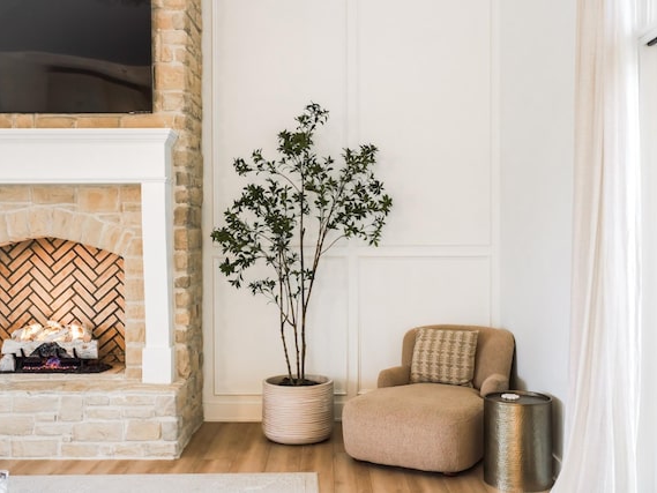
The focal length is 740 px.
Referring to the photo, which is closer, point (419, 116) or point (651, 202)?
point (651, 202)

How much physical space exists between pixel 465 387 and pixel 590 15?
2.31 meters

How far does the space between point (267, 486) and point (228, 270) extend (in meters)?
1.36

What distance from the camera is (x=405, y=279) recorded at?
194 inches

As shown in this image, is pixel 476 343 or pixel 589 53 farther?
pixel 476 343

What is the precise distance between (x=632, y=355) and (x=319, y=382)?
2.32 m

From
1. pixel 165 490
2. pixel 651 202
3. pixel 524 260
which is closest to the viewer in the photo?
pixel 651 202

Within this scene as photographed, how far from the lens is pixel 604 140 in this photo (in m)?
2.79

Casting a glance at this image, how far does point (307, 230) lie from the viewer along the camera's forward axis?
16.1 feet

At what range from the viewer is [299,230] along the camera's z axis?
4.87 metres

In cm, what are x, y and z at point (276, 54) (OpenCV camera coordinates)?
(-35, -127, 490)

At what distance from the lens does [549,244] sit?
12.7ft

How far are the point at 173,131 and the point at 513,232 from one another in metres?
2.15

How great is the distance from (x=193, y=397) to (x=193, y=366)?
7.8 inches

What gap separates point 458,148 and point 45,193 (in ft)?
8.62

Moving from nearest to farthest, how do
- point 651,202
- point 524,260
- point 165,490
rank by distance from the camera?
point 651,202 < point 165,490 < point 524,260

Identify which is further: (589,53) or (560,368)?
(560,368)

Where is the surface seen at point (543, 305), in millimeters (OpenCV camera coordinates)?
(1159, 318, 3972)

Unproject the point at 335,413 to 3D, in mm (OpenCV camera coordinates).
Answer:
(46, 1119, 4926)

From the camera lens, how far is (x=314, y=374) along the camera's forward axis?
4.92 meters

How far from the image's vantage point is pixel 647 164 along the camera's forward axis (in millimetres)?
2878

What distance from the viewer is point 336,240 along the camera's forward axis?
4832mm

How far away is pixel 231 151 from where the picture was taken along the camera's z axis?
194 inches
